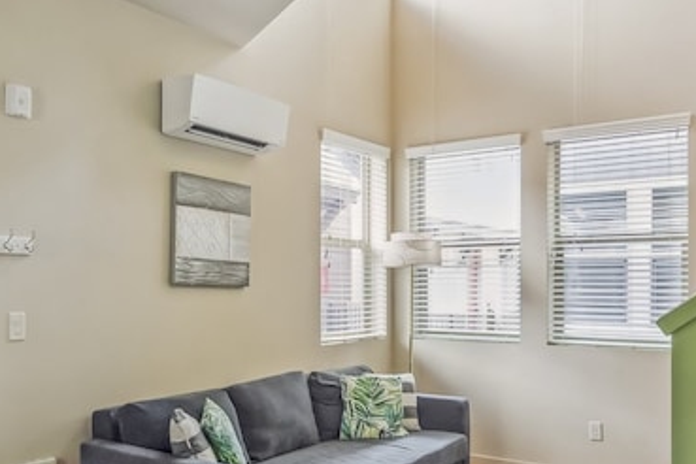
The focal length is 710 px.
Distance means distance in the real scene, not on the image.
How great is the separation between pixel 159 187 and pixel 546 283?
9.07ft

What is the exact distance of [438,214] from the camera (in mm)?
5614

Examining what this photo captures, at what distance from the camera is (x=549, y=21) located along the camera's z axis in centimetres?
516

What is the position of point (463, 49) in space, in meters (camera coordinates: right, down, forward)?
(0.87, -1.37, 5.50)

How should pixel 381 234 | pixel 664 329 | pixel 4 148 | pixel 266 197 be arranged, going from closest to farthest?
pixel 4 148 < pixel 664 329 < pixel 266 197 < pixel 381 234

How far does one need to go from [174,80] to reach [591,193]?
2.88 metres

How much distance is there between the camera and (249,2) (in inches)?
158

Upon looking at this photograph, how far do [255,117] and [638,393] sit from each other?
3.03 m

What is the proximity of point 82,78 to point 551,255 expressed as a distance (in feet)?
10.7

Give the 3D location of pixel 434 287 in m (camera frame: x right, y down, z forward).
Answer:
(0.68, 0.44, 5.62)

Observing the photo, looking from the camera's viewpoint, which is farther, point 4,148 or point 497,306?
point 497,306

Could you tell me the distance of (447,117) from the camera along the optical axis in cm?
556

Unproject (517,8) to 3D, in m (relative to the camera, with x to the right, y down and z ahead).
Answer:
(1.22, -1.61, 5.29)

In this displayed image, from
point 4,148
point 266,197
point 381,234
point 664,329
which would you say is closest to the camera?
point 4,148

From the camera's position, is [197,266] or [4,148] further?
[197,266]

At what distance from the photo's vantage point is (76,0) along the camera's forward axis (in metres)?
3.46

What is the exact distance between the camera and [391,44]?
19.2ft

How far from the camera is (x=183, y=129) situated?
3787 mm

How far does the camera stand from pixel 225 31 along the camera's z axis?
13.7ft

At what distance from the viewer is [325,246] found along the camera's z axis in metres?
5.07

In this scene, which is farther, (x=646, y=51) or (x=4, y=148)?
(x=646, y=51)

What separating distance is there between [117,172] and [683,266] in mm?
3499

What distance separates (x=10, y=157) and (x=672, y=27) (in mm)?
4032
